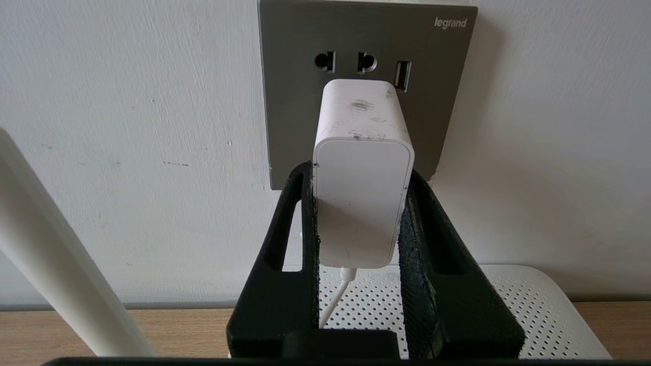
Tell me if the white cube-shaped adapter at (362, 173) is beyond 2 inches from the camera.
yes
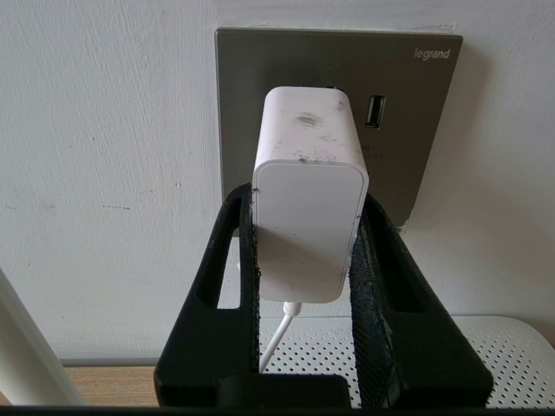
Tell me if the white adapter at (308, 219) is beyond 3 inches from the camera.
yes
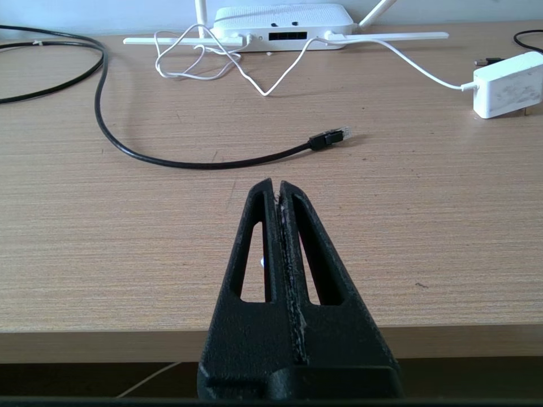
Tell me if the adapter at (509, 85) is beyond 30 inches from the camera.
no
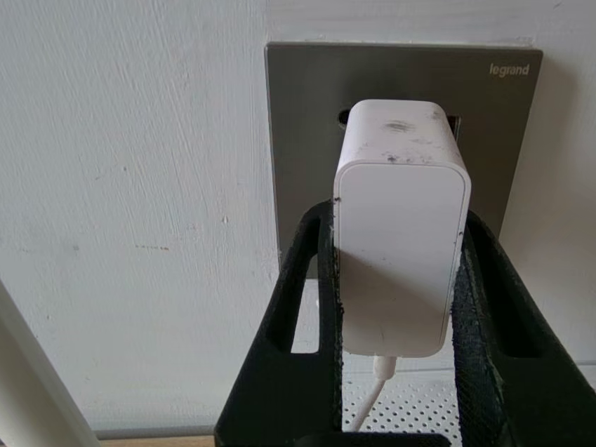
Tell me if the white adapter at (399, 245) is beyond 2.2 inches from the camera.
yes
